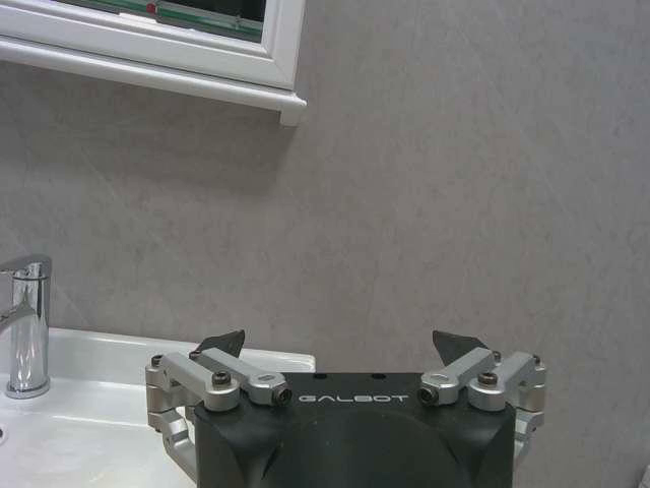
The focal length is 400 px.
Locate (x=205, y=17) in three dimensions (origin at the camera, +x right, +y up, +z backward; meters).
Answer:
(-0.145, 0.294, -0.502)

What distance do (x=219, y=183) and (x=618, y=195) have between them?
690mm

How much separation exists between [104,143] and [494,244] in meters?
0.646

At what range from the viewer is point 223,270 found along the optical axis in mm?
628

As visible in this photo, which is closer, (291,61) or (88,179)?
(291,61)

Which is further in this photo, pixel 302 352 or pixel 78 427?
pixel 302 352

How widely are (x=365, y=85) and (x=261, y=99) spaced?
20.1cm

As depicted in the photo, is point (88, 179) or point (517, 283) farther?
point (517, 283)

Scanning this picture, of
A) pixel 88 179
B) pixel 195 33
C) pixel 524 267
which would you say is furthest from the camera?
pixel 524 267

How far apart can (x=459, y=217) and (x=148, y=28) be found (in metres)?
0.529

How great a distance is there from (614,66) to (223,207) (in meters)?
0.703

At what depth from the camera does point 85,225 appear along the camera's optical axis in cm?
59.3

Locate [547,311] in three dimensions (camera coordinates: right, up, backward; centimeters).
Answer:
(41.2, -11.6, -70.2)

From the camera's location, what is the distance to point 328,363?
0.671m

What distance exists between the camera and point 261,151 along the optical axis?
0.614 m

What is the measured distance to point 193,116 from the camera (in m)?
0.594

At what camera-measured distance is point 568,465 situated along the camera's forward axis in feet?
2.433

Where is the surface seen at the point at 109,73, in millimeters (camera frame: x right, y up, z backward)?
(-255, 211, -476)

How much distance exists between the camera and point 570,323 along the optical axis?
70.9 cm

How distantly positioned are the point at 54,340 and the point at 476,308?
679 millimetres

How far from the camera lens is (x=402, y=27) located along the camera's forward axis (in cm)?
61.8

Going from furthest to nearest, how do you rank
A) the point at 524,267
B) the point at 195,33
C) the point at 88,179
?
1. the point at 524,267
2. the point at 88,179
3. the point at 195,33

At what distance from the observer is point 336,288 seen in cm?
65.7
